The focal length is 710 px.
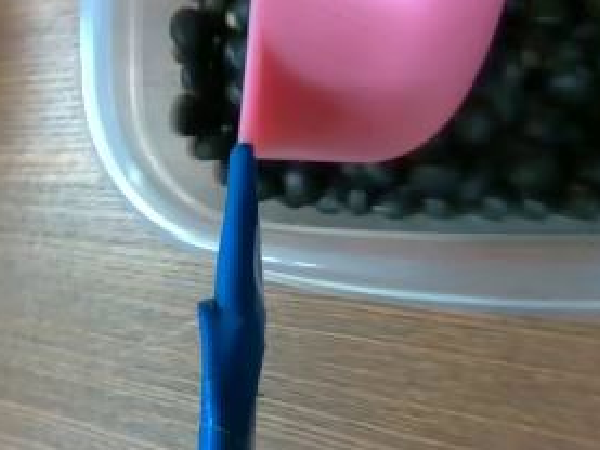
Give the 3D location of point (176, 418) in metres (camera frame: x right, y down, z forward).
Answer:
(-0.041, 0.064, 0.226)

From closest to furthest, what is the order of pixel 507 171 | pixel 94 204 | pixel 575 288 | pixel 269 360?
pixel 575 288, pixel 507 171, pixel 269 360, pixel 94 204

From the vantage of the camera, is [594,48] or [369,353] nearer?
[594,48]

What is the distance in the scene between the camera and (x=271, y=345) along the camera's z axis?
8.41 inches

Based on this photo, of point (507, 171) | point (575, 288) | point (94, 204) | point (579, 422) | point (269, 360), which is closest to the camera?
point (575, 288)

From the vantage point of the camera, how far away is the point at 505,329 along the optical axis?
0.190 meters

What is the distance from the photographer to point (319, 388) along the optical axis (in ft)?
0.683

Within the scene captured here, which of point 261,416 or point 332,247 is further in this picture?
point 261,416

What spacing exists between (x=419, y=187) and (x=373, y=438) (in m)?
0.085

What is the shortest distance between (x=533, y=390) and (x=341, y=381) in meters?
0.052

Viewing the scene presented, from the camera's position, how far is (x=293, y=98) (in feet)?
0.393

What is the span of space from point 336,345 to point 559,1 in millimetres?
105

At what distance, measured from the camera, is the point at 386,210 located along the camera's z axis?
15.6 centimetres

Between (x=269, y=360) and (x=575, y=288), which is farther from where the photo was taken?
(x=269, y=360)

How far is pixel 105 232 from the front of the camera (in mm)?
235

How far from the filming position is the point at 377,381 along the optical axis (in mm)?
202

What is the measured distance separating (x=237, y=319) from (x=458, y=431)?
4.93 inches

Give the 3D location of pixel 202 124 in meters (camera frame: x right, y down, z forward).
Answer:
(-0.022, -0.023, 0.159)

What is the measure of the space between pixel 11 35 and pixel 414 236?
0.184 m

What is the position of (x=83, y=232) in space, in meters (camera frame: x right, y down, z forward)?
(-0.076, 0.003, 0.239)

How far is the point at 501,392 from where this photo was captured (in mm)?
190

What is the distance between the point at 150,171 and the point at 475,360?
0.336 ft

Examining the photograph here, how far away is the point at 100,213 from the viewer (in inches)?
9.28
